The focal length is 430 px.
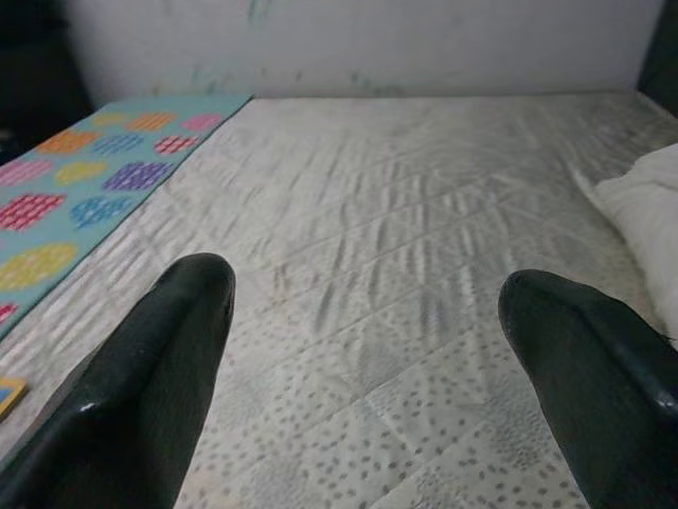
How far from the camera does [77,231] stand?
82.4 centimetres

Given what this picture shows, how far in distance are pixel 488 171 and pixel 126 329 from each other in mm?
933

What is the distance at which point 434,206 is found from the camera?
2.665ft

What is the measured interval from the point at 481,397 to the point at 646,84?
3.762 ft

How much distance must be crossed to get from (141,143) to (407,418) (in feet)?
3.389

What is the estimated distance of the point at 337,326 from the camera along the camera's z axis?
580 millimetres

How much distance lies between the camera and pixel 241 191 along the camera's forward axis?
90.6cm

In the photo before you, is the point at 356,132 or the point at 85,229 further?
the point at 356,132

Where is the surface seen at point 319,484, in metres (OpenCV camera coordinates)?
(-0.026, 0.222, 0.415)

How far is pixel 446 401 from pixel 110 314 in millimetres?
490

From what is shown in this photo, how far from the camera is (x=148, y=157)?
1.076m

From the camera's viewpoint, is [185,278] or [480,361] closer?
[185,278]

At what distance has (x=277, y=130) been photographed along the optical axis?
1169 mm

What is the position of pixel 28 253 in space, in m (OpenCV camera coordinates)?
(-0.578, -0.002, 0.772)

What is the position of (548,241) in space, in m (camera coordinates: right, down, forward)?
(0.335, -0.023, 0.710)

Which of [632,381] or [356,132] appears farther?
[356,132]

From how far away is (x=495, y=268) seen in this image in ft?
2.160

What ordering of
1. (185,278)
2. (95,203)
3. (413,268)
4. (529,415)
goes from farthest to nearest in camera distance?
1. (95,203)
2. (413,268)
3. (529,415)
4. (185,278)

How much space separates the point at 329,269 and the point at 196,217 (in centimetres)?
32.2

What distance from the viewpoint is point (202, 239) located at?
769mm

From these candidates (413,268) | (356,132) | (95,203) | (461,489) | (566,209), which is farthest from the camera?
(356,132)

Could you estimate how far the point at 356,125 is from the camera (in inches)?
45.98

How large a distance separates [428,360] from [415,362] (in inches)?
0.62
